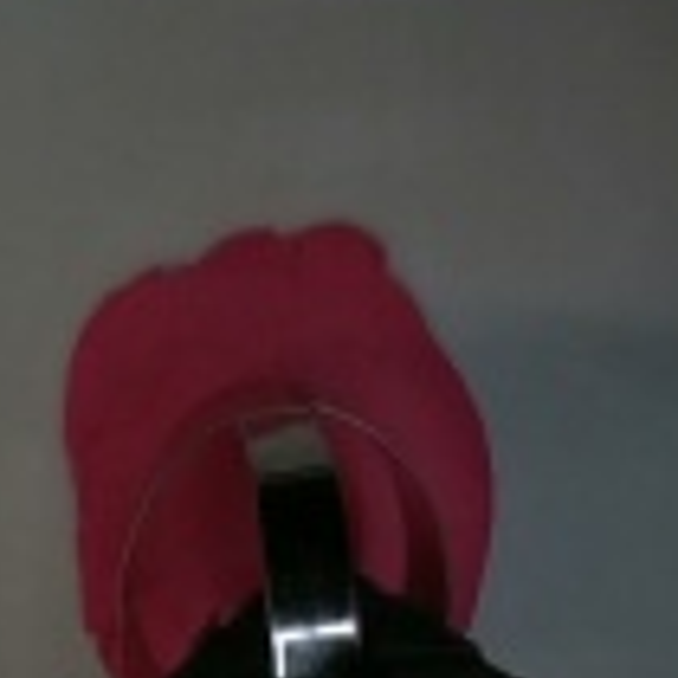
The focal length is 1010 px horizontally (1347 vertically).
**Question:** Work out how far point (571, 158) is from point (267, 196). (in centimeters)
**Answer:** roughly 7.2 cm

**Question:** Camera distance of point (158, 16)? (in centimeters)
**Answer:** roughly 23.6 cm

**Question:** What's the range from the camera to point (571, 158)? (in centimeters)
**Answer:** roughly 25.0 cm

